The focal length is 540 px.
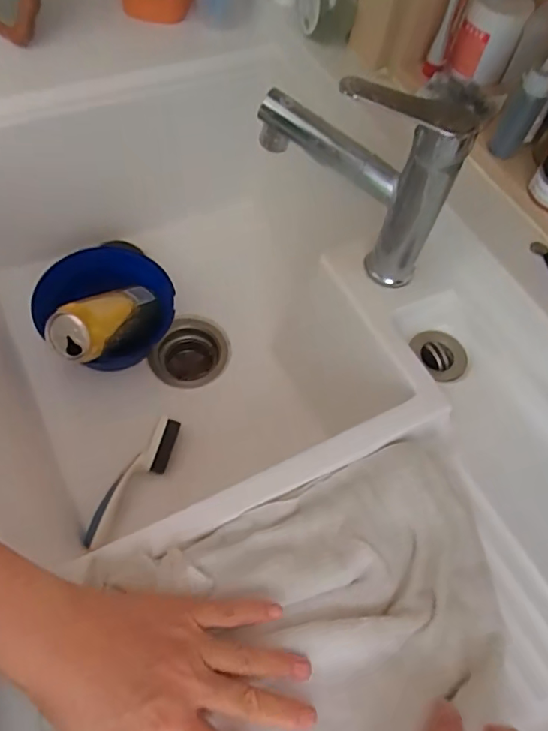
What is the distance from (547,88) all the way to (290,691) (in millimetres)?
559

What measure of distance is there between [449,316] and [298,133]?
0.238 m

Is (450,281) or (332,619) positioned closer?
(332,619)

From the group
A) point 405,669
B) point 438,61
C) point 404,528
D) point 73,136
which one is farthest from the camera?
point 73,136

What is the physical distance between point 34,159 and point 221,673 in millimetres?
645

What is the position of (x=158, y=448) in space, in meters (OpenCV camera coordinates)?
(-0.139, 0.099, 0.643)

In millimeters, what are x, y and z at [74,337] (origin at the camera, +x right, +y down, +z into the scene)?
(-215, -30, 578)

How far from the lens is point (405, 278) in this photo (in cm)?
54.8

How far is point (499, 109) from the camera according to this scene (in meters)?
0.609

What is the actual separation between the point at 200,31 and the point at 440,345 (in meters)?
0.549

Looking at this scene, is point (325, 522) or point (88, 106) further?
point (88, 106)

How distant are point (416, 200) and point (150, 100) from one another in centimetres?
41.0

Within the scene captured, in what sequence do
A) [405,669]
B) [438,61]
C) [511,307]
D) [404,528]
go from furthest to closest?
1. [438,61]
2. [511,307]
3. [404,528]
4. [405,669]

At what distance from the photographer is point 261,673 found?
1.148 feet

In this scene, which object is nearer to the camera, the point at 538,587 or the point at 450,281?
the point at 538,587

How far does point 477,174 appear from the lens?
1.844 ft

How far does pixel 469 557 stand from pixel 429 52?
0.549m

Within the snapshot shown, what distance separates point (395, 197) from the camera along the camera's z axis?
1.570 ft

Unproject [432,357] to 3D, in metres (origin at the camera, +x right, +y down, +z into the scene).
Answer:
(0.165, -0.008, 0.557)

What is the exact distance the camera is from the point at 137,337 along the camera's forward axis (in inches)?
25.96

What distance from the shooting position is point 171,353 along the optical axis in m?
0.786

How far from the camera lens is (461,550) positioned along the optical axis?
41.8 cm

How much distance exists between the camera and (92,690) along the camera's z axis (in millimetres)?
304
